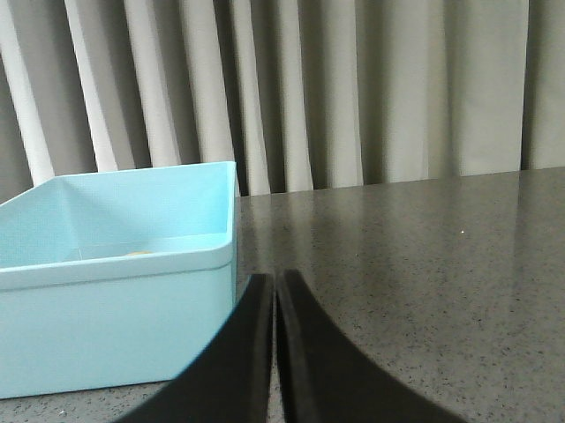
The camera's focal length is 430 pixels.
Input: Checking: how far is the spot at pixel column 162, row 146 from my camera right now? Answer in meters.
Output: 0.752 m
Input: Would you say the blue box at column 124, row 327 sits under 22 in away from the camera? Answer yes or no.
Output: Yes
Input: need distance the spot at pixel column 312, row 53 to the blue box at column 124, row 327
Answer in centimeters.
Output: 58.9 cm
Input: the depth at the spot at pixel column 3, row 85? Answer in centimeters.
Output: 73.7 cm
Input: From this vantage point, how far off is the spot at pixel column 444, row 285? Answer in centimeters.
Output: 41.6 cm
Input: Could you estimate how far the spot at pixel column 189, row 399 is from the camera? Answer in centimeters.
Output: 6.3 cm
